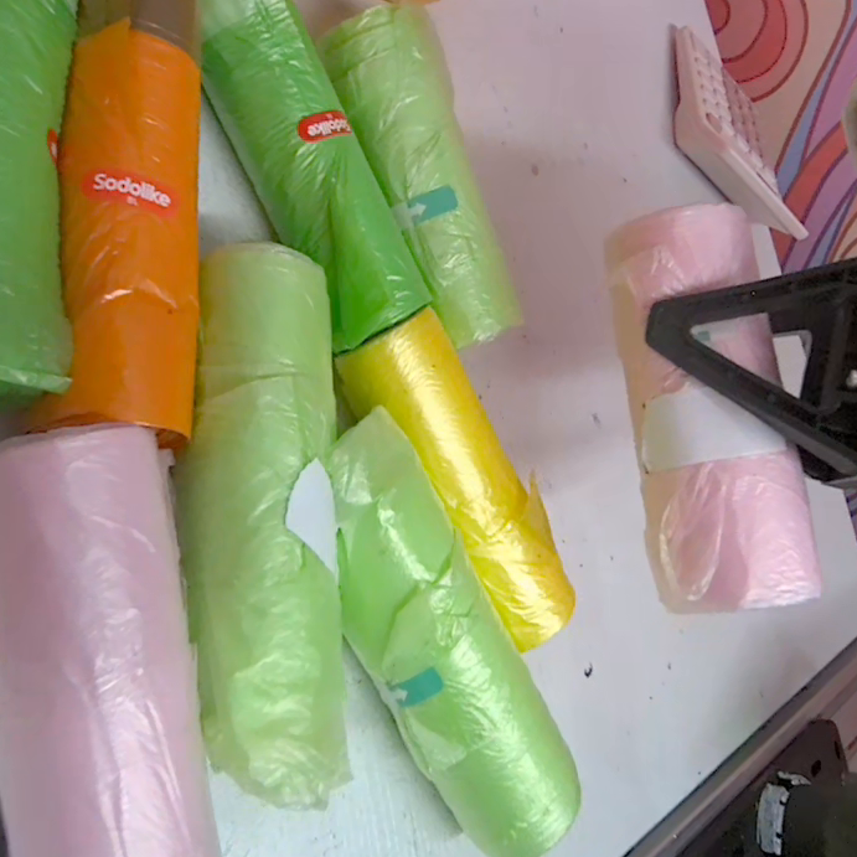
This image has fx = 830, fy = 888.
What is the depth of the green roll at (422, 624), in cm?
28.5
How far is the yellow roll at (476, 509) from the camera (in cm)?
30.6
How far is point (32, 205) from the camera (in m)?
0.23
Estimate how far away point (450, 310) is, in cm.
33.7
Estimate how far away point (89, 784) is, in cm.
19.6
